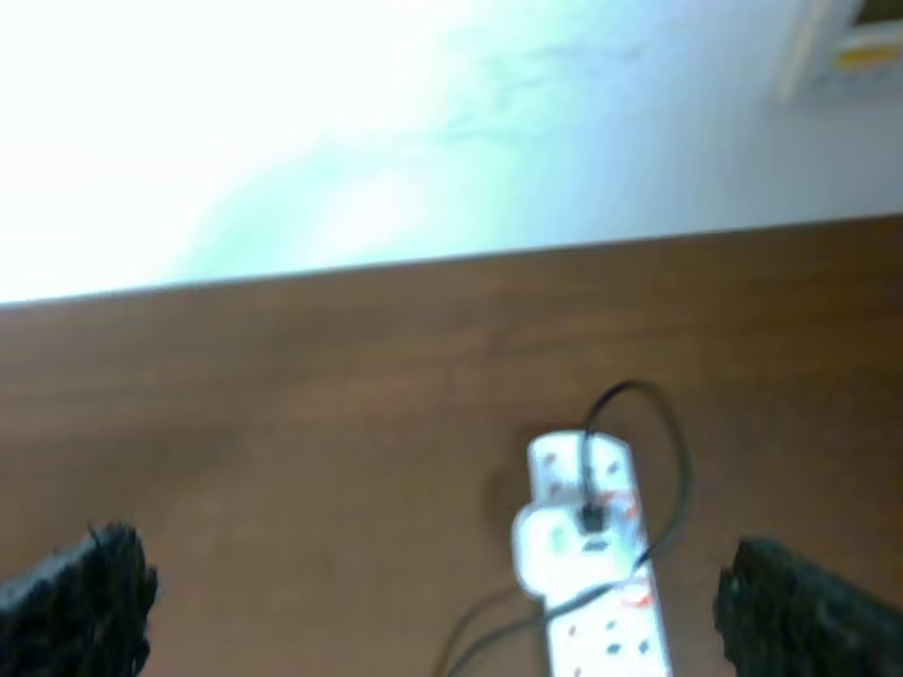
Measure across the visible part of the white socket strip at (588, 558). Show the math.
Physical span ≈ 7.4 cm
Endpoints: (516, 572), (641, 548)
Span in pixels = sqrt((641 - 516)^2 + (572 - 548)^2) = 127 px
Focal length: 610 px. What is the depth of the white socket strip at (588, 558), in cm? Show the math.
Distance from the camera = focal length * physical span / span in pixels = 610 * 7.4 / 127 = 35.5 cm
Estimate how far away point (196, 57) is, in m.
0.389
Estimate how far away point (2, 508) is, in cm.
47.2
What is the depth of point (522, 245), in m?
0.549
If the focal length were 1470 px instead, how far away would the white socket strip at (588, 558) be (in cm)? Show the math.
Distance from the camera = focal length * physical span / span in pixels = 1470 * 7.4 / 127 = 85.7 cm
